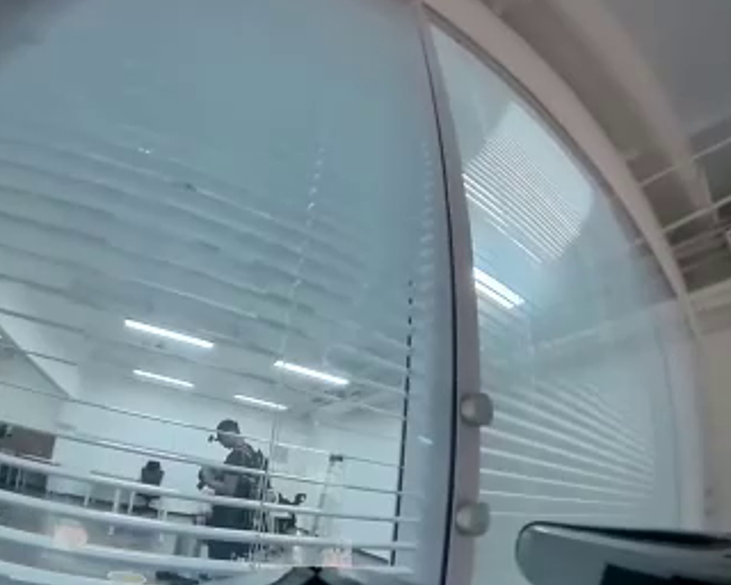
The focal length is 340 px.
### Depth of the spot at x=455, y=138 minus depth of the spot at x=368, y=316? Reply in plain English.
Relative to the spot at x=368, y=316, the spot at x=455, y=138 is further back by 242mm.

### between the spot at x=371, y=556 and the spot at x=474, y=366 which is further from camera
Reply in plain English.
Seen from the camera, of the spot at x=371, y=556 and the spot at x=474, y=366 the further one is the spot at x=474, y=366.

### Please tell me the depth of the spot at x=458, y=471 as seen from the camera. Reply in plain English.
As far as I can tell, the spot at x=458, y=471 is 266mm from the camera.

### Are the camera and the spot at x=318, y=355 separated by more than 500mm? Write 1 for yes and 0 for no.
0

### Depth reading at the spot at x=414, y=257? Reply in plain English.
The camera is separated from the spot at x=414, y=257 by 375mm.

